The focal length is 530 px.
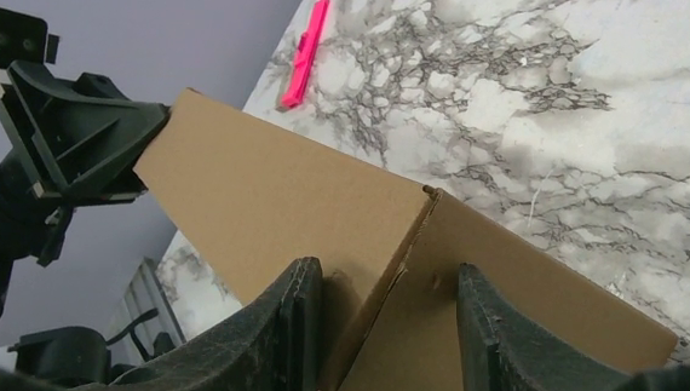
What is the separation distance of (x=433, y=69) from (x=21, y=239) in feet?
1.117

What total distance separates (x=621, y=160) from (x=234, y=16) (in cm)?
63.5

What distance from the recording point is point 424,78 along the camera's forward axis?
1.468ft

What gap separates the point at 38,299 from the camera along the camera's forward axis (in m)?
0.779

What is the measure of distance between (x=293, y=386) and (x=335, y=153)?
0.093m

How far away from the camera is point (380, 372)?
0.142 metres

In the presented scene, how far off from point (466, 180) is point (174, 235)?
0.587m

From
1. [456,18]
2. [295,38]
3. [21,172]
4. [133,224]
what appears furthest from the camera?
[133,224]

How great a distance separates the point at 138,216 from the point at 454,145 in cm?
56.9

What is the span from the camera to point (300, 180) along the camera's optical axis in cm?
18.3

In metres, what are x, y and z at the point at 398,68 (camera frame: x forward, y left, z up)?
(0.483, -0.050, 0.117)

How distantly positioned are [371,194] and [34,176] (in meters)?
0.280

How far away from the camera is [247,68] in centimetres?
81.0

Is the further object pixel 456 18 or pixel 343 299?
pixel 456 18

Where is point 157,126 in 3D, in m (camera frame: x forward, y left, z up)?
(0.320, 0.107, 0.040)

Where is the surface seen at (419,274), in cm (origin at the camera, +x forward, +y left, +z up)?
(14.0, -2.0, -2.1)

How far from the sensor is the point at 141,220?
2.656 ft

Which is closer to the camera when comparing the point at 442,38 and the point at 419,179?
the point at 419,179

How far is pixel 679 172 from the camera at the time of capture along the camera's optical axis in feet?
0.822

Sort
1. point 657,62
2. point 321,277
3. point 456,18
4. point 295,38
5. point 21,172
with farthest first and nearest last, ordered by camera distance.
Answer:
point 295,38, point 456,18, point 21,172, point 657,62, point 321,277

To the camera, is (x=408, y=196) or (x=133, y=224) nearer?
(x=408, y=196)

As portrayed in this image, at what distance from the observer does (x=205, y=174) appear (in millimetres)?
246

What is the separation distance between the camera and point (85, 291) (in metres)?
0.805
